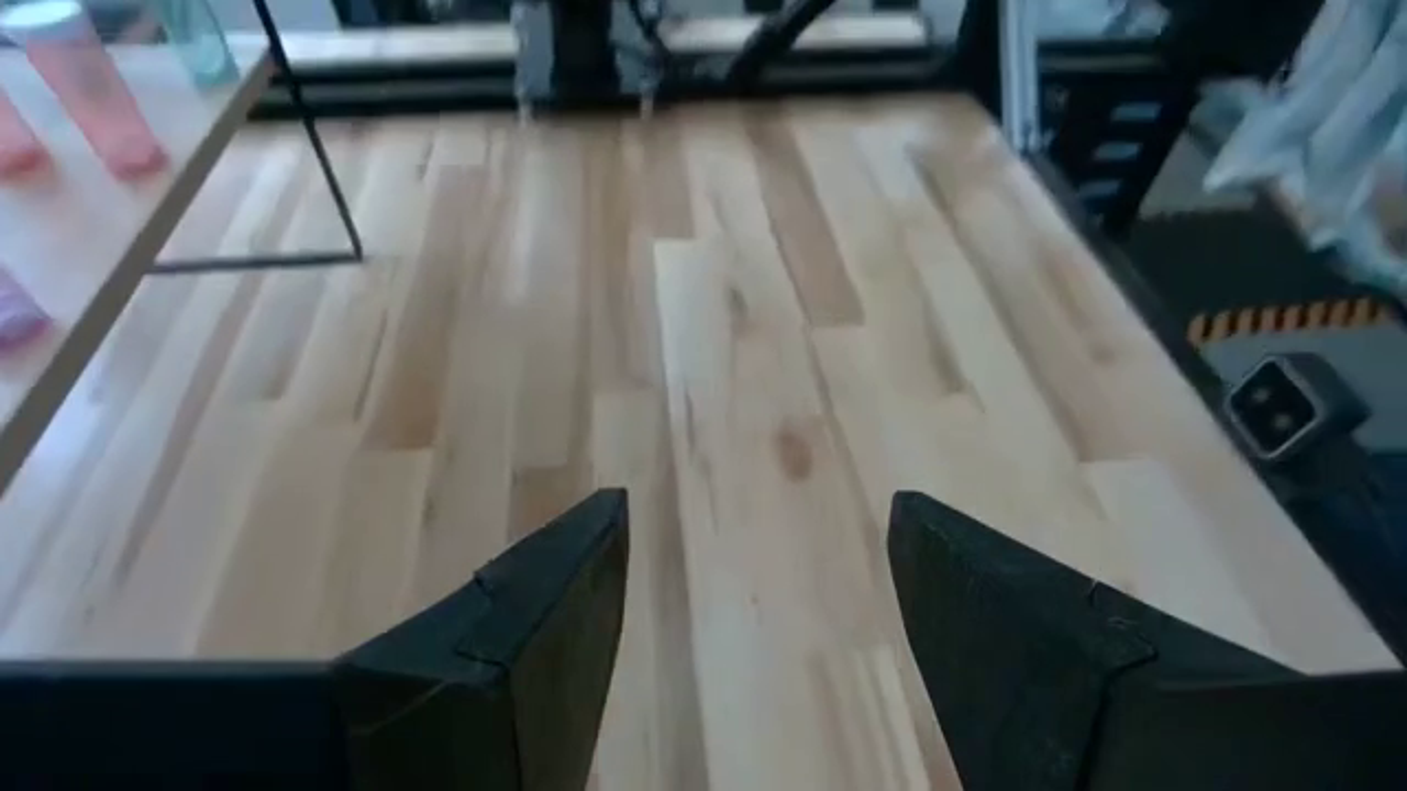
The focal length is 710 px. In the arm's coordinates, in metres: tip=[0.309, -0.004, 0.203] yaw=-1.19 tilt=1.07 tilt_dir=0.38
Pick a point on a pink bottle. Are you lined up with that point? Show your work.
Pink bottle: at (91, 75)
Going straight down, the gripper lands: below the image
Offset right in the image ≈ -0.256 m
Offset up in the image ≈ 0.226 m
Image right, in the arm's axes = (cos(yaw), sin(yaw)) = (cos(-1.19), sin(-1.19)) = (0.372, -0.928)
Image up, in the arm's axes = (-sin(yaw), cos(yaw)) = (0.928, 0.372)
Move = offset right · image right + offset up · image up = -0.256 · (0.372, -0.928) + 0.226 · (0.928, 0.372) = (0.114, 0.322) m
Goal = tip + move = (0.309, -0.004) + (0.114, 0.322) = (0.423, 0.318) m
Distance to move = √(0.114² + 0.322²) = 0.342 m
Lined up (within 0.02 m)? 0.342 ≥ 0.02, so no
